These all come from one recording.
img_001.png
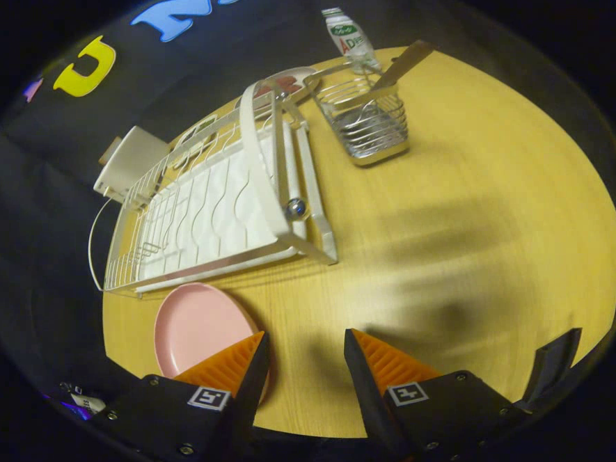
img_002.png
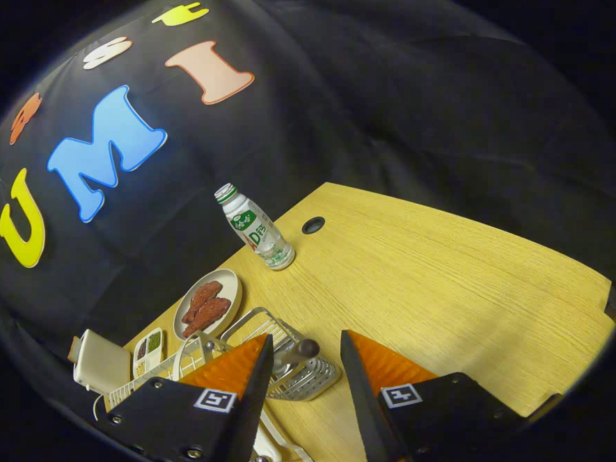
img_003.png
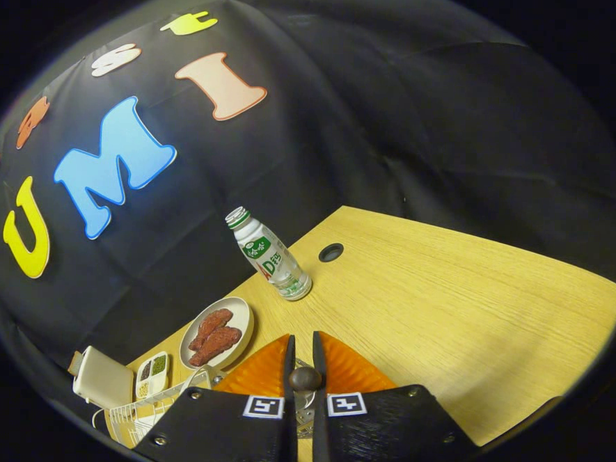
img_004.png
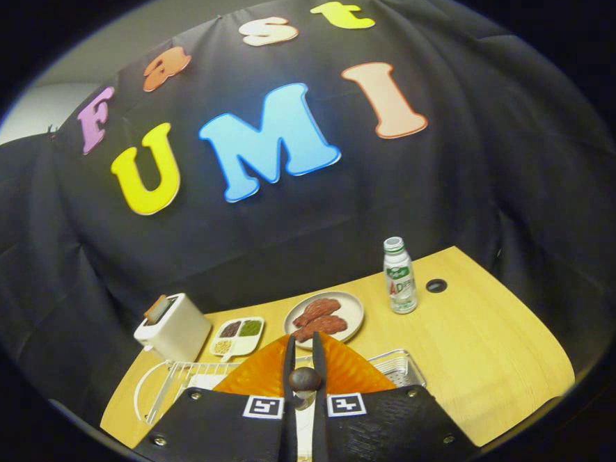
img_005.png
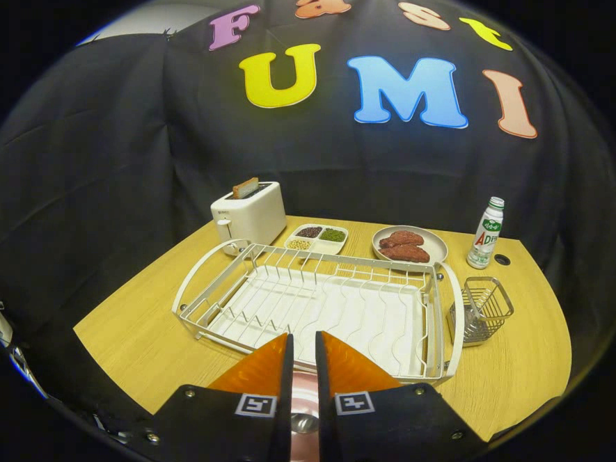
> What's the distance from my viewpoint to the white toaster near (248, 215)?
Roughly 524 millimetres from the viewpoint.
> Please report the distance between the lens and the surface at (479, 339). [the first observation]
Depth: 111 millimetres.
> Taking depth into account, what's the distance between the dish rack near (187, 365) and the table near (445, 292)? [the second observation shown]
Estimated: 417 millimetres.
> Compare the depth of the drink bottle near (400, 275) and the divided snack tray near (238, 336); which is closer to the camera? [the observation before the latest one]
The drink bottle is nearer the lens.
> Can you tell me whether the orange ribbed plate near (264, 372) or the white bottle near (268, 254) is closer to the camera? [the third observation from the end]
The nearer one is the orange ribbed plate.
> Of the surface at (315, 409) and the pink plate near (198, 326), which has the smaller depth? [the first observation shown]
Closer: the surface at (315, 409)
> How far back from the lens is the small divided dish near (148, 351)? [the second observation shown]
Approximately 370 millimetres.
